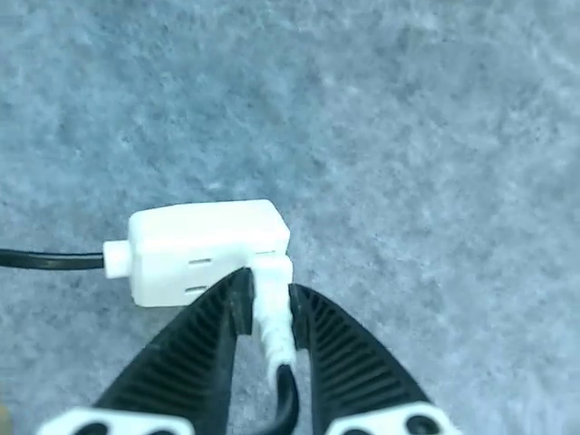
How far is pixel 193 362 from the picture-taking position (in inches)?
3.58

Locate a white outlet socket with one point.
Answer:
(204, 246)

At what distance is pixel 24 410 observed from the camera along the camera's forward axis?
180mm

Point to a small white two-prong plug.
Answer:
(271, 314)

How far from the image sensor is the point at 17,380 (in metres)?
0.175
